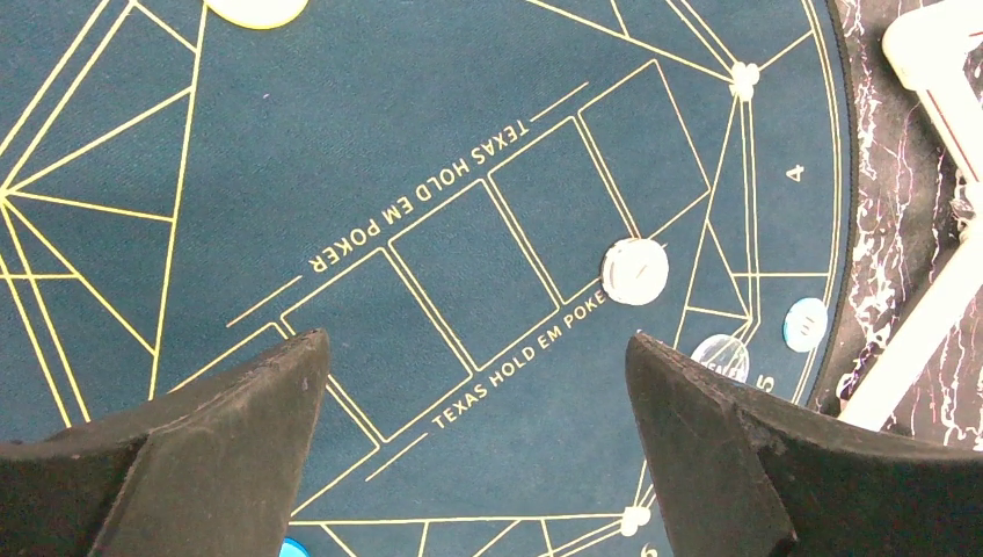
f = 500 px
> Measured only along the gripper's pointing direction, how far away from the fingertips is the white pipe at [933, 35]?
It's 0.246 m.
